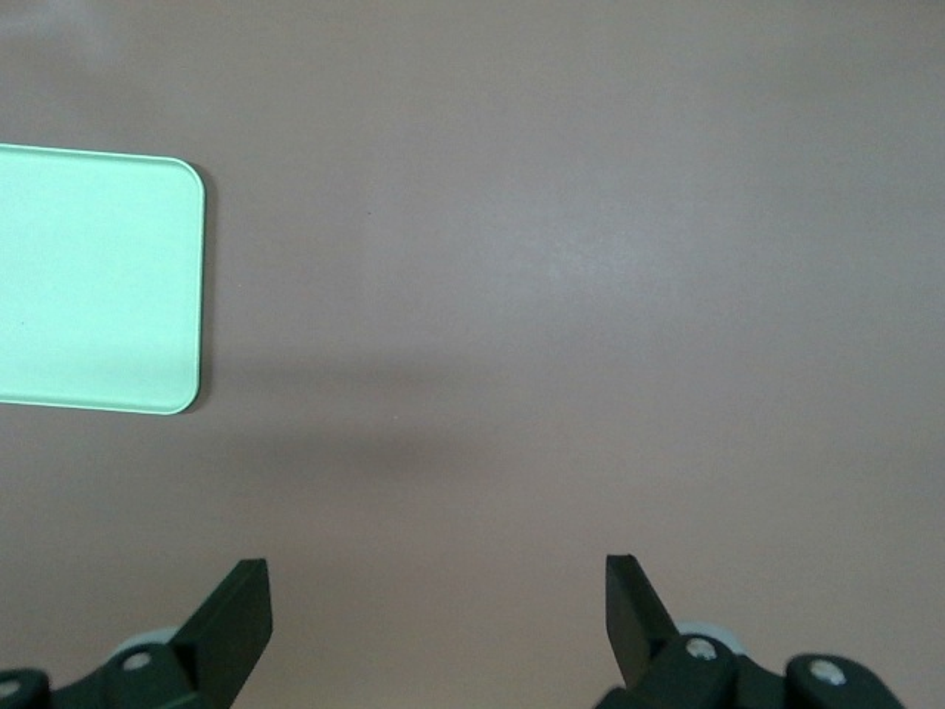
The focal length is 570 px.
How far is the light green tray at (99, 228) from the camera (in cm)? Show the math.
Real span ≈ 26.6 cm
Edge pixels: (95, 408), (102, 154)
Span in pixels = √((102 - 95)² + (408 - 154)²) = 254 px
Distance from the camera = focal length · real span / span in pixels = 570 · 26.6 / 254 = 59.7 cm
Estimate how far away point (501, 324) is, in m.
0.60
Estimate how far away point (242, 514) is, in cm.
62.5
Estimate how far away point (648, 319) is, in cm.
60.0
